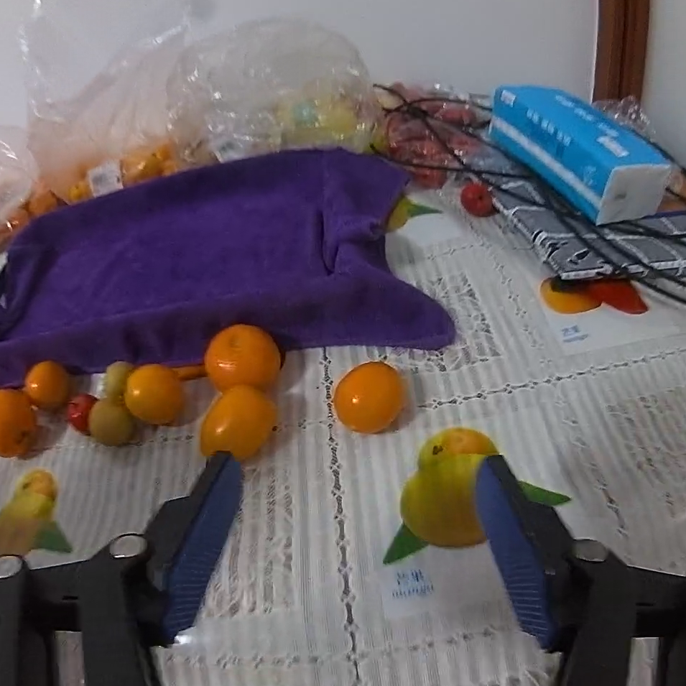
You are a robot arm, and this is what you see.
- Counting sideways only, which of the smaller orange at (370, 395) or the blue tissue pack sits farther from the left side of the frame?
- The blue tissue pack
- Suppose the smaller orange at (370, 395) slid a tiny bit left within the picture. Would its on-screen distance from the blue tissue pack grow?
- Yes
- If fog creeps into the image from the top edge, which of the blue tissue pack or the smaller orange at (370, 395) is swallowed first?
- The blue tissue pack
- If the screen darkens row by row starting at the bottom, which of the blue tissue pack or the smaller orange at (370, 395) goes dark first?
- The smaller orange
